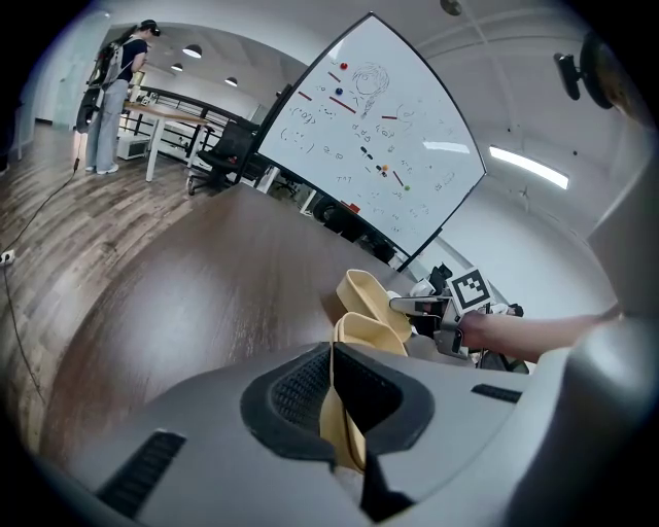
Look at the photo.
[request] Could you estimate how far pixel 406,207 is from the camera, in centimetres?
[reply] 85.2 centimetres.
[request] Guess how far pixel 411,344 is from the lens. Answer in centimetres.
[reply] 33.6 centimetres.
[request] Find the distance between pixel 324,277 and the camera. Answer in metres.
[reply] 0.326 metres.
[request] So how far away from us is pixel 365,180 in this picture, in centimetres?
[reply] 72.3 centimetres.
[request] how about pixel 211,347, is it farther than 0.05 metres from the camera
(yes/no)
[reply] Yes.
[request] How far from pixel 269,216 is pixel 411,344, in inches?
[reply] 19.2 inches.
